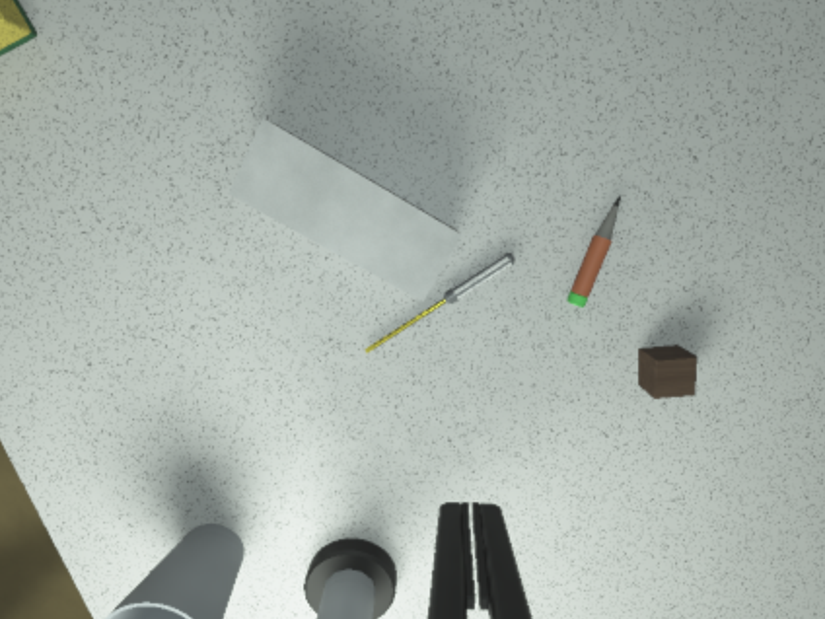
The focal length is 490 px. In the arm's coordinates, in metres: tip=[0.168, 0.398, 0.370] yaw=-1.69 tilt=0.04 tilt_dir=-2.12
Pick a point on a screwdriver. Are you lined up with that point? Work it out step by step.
Screwdriver: pixel (458, 292)
Where the gripper would land: (443, 315)
Gap right in the picture ≈ 0.011 m
Gap up in the picture ≈ 0.023 m
Picture right, in the arm's axes = (cos(yaw), sin(yaw)) = (cos(-1.69), sin(-1.69)) = (-0.119, -0.993)
Picture up, in the arm's axes = (-sin(yaw), cos(yaw)) = (0.993, -0.119)
Move = gap right · picture right + gap up · picture up = 0.011 · (-0.119, -0.993) + 0.023 · (0.993, -0.119) = (0.022, -0.014) m
Goal = tip + move = (0.168, 0.398) + (0.022, -0.014) = (0.190, 0.384) m
Distance to move = √(0.022² + (-0.014)²) = 0.026 m
Lined up (within 0.02 m)? 0.026 ≥ 0.02, so no
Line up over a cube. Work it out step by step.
Cube: pixel (666, 370)
Where the gripper would land: (443, 315)
Gap right in the picture ≈ 0.187 m
Gap up in the picture ≈ -0.036 m
Picture right, in the arm's axes = (cos(yaw), sin(yaw)) = (cos(-1.69), sin(-1.69)) = (-0.119, -0.993)
Picture up, in the arm's axes = (-sin(yaw), cos(yaw)) = (0.993, -0.119)
Move = gap right · picture right + gap up · picture up = 0.187 · (-0.119, -0.993) + (-0.036) · (0.993, -0.119) = (-0.058, -0.181) m
Goal = tip + move = (0.168, 0.398) + (-0.058, -0.181) = (0.110, 0.217) m
Distance to move = √((-0.058)² + (-0.181)²) = 0.190 m
Lined up before the move (within 0.02 m)? 0.190 ≥ 0.02, so no
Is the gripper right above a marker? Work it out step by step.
Marker: pixel (594, 259)
Where the gripper would land: (443, 315)
Gap right in the picture ≈ 0.123 m
Gap up in the picture ≈ 0.053 m
Picture right, in the arm's axes = (cos(yaw), sin(yaw)) = (cos(-1.69), sin(-1.69)) = (-0.119, -0.993)
Picture up, in the arm's axes = (-sin(yaw), cos(yaw)) = (0.993, -0.119)
Move = gap right · picture right + gap up · picture up = 0.123 · (-0.119, -0.993) + 0.053 · (0.993, -0.119) = (0.038, -0.128) m
Goal = tip + move = (0.168, 0.398) + (0.038, -0.128) = (0.206, 0.270) m
Distance to move = √(0.038² + (-0.128)²) = 0.134 m
Lined up (within 0.02 m)? 0.134 ≥ 0.02, so no
